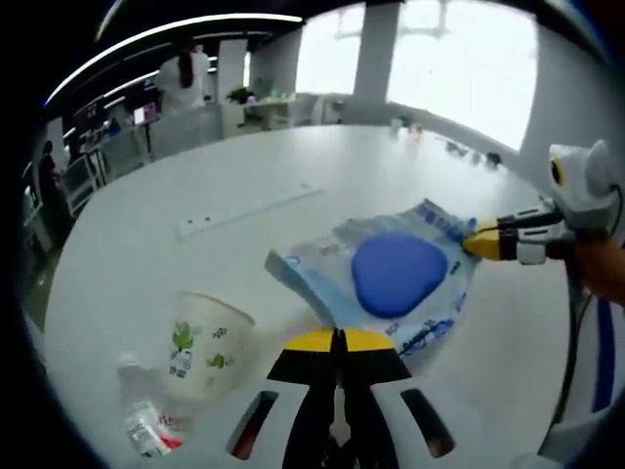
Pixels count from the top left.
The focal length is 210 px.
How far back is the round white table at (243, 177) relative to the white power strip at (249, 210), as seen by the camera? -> 9.6 cm
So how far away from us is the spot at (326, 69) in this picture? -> 263.5 cm
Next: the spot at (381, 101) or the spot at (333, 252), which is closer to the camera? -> The spot at (333, 252)
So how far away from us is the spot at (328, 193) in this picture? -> 39.5 cm
